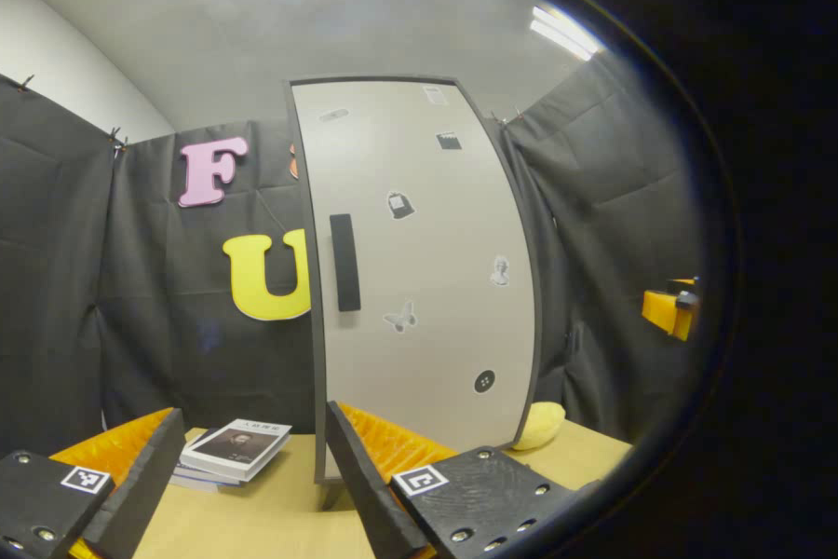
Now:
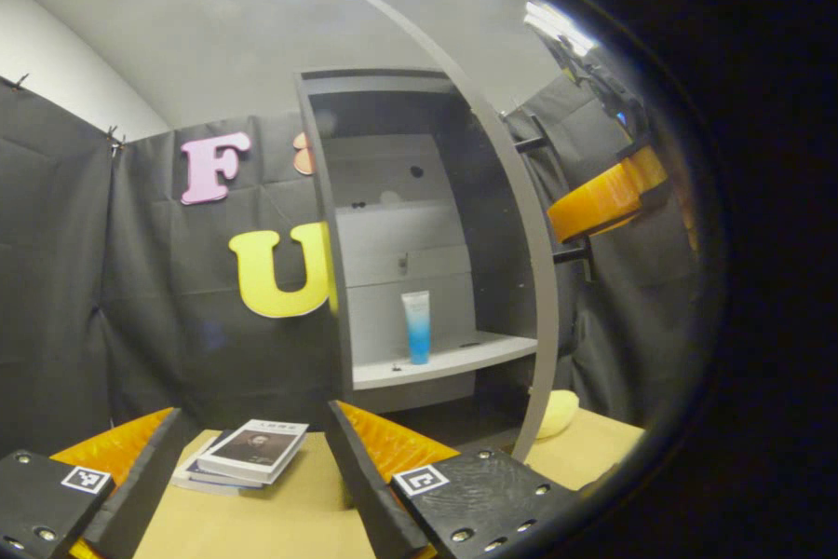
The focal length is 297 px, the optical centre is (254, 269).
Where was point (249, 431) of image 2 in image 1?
[232, 430]
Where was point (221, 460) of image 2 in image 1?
[202, 456]
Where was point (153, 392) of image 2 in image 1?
[144, 390]
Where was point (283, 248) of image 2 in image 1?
[275, 252]
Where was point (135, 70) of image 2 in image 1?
[140, 71]
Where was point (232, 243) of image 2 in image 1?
[226, 246]
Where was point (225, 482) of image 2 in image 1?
[205, 477]
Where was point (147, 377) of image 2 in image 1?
[139, 375]
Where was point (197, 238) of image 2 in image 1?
[193, 240]
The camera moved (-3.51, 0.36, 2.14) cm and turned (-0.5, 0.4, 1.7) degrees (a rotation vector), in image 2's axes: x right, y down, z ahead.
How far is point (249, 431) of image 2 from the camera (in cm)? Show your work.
Match in image 1: (232, 430)
Lens distortion: too large to triangulate
Estimated depth ~ 70.1 cm
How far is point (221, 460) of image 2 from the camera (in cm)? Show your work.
Match in image 1: (202, 456)
Lens distortion: too large to triangulate
Estimated depth ~ 53.6 cm
